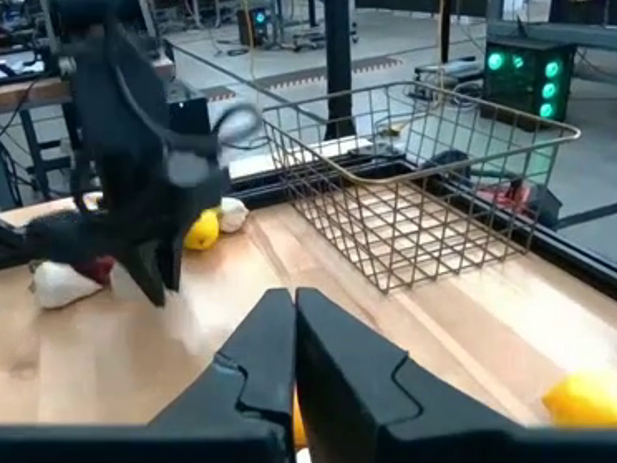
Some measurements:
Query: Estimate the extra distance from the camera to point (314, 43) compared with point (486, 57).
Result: roughly 170cm
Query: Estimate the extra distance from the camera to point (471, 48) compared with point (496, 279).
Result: roughly 407cm
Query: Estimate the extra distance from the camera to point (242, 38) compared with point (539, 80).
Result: roughly 190cm
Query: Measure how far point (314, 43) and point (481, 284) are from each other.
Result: roughly 523cm
